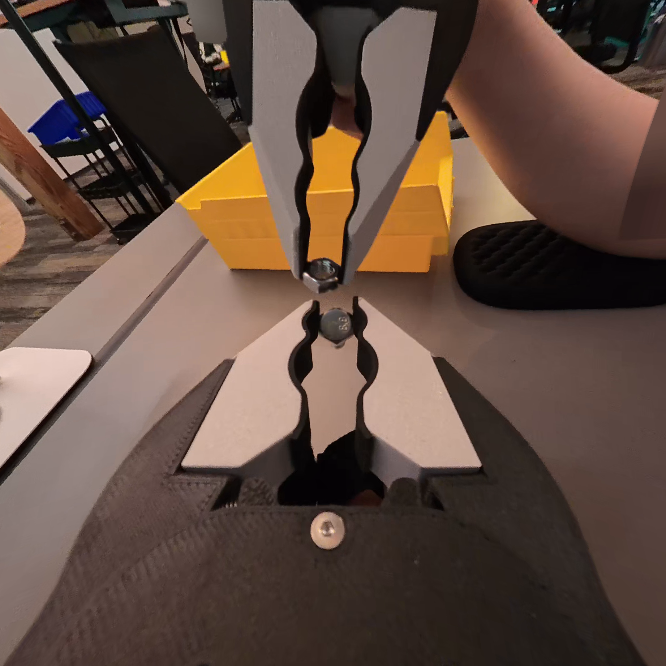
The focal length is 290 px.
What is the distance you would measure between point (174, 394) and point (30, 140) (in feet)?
16.718

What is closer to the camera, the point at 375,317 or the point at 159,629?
the point at 159,629

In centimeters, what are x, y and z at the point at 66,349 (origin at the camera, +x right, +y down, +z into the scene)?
(-31.7, 1.9, 35.2)

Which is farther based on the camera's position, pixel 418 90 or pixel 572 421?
pixel 572 421

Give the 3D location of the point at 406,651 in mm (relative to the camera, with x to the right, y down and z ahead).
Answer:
(10, 42, 39)

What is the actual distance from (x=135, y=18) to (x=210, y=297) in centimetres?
242.8

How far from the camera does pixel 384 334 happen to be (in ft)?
0.347

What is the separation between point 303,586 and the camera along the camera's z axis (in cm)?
4.5

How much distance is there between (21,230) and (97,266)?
2.363 meters

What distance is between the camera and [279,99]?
0.365ft

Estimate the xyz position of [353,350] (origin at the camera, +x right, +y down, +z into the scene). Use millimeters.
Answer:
(19, 15, 270)

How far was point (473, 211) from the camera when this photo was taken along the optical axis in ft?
1.265

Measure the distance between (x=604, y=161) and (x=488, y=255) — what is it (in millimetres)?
108

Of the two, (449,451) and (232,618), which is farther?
(449,451)

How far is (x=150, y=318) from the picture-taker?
362mm

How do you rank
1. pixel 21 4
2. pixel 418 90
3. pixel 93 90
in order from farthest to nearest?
pixel 21 4 > pixel 93 90 > pixel 418 90

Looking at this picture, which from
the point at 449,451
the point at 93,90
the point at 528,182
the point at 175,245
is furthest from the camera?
the point at 93,90

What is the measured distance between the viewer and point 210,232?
0.350 m

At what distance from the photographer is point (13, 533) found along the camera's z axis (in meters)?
0.218

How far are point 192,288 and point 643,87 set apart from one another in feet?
12.995

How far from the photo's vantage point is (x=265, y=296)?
348 mm

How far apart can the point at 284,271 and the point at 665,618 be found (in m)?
0.388

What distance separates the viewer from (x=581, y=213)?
0.760ft
